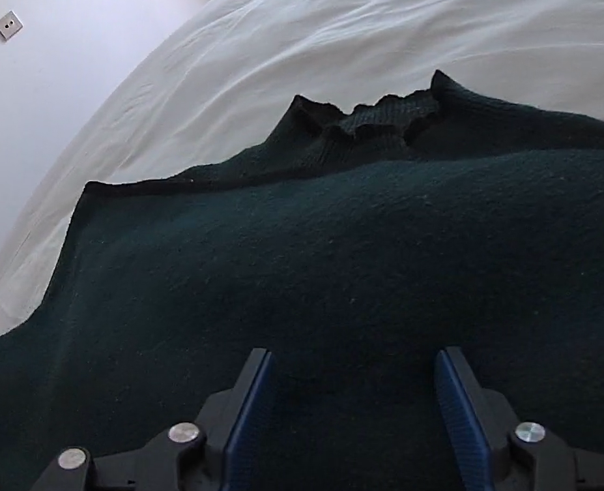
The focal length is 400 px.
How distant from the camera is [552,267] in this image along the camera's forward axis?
0.374 ft

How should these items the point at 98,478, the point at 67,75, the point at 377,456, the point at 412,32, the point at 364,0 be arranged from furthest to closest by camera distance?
1. the point at 67,75
2. the point at 364,0
3. the point at 412,32
4. the point at 377,456
5. the point at 98,478

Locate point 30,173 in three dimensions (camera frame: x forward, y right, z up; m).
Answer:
(1.099, -0.921, 0.241)

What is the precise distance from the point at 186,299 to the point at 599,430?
0.164 metres

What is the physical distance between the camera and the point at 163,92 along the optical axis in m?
0.481

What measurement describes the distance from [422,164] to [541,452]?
0.130 metres

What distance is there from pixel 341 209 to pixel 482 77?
0.458 ft

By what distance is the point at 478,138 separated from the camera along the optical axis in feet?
0.566

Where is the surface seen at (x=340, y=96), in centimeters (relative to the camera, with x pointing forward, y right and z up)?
(27.0, 2.6, 10.6)

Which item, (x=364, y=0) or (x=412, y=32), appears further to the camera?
(x=364, y=0)

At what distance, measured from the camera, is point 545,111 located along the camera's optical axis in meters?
0.160

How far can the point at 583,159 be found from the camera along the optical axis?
135 millimetres

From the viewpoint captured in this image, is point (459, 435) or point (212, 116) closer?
point (459, 435)

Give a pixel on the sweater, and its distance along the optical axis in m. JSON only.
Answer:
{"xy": [418, 270], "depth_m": 0.131}

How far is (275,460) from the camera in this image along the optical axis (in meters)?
0.118

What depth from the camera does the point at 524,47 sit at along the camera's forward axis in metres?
0.212

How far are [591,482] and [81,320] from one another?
0.791 feet

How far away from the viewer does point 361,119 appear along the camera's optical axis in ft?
0.710
